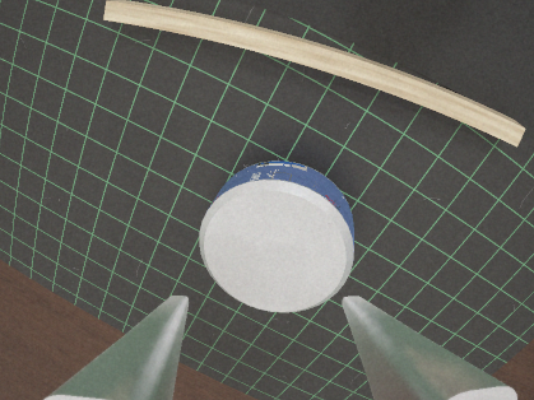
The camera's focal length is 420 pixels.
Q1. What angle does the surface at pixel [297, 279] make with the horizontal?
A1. 0 deg

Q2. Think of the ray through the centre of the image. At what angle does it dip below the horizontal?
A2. 62 deg

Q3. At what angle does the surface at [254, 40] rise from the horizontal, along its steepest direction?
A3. 0 deg

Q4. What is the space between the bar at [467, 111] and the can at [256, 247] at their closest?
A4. 5.5 centimetres

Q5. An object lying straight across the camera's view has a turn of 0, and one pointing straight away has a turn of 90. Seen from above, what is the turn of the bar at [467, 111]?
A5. 15 deg

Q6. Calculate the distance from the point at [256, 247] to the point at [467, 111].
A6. 12.8 centimetres

